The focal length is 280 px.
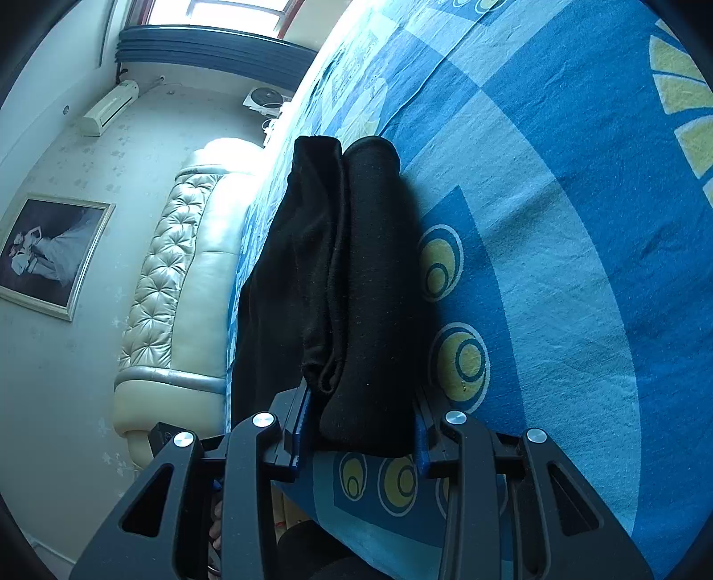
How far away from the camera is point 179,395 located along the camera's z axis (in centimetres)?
87.0

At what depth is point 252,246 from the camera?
92.1 centimetres

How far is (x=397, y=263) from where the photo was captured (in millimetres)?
100

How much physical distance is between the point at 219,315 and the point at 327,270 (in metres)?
1.15

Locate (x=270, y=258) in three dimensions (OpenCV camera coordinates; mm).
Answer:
(-68, -31, 198)

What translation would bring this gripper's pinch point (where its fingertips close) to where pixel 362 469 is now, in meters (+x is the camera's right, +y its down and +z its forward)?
(0.000, 0.064, 0.011)

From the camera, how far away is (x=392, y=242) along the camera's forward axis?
0.10 m

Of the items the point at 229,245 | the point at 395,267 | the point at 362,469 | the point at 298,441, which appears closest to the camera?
the point at 298,441

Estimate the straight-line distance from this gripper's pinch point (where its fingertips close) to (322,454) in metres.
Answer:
0.10

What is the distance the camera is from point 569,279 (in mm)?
66

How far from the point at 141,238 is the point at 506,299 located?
6.231ft

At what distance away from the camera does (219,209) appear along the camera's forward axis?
1305mm

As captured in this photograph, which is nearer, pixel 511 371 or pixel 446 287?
pixel 511 371

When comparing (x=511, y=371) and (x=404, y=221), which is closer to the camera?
(x=511, y=371)

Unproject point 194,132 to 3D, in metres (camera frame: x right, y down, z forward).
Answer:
(-1.474, -1.480, 1.767)

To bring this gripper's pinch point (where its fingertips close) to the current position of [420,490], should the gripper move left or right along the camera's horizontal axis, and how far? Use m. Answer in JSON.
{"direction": "right", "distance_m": 0.026}

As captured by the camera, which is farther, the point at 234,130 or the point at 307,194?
the point at 234,130

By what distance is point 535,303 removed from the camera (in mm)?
76

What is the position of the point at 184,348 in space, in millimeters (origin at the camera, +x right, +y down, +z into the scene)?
(-742, 209, 969)

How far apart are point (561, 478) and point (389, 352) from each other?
0.07 m

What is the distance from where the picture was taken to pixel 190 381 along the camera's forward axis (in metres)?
0.91

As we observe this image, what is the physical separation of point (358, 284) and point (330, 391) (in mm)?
40

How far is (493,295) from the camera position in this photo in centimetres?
9.2

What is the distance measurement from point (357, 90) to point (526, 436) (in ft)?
1.22

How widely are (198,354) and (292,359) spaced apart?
1046 millimetres

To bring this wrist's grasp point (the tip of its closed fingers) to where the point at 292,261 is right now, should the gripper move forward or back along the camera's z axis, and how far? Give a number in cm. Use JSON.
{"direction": "forward", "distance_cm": 4.4}

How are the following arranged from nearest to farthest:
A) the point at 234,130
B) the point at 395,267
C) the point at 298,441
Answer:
the point at 298,441, the point at 395,267, the point at 234,130
